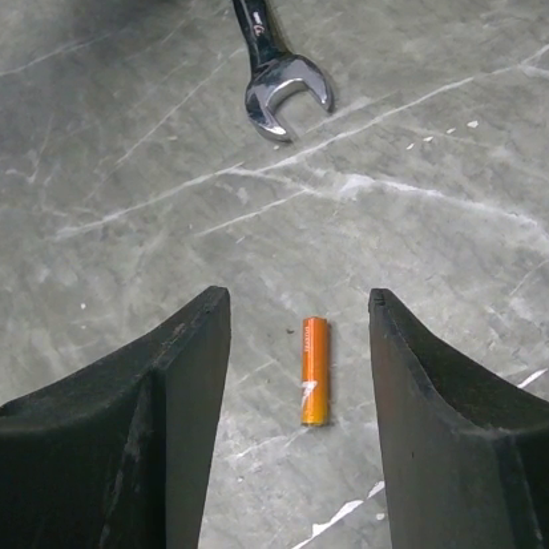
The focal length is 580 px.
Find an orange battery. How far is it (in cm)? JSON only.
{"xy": [314, 335], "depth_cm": 23.9}
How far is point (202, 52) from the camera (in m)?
0.329
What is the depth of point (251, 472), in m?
0.235
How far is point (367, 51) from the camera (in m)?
0.294
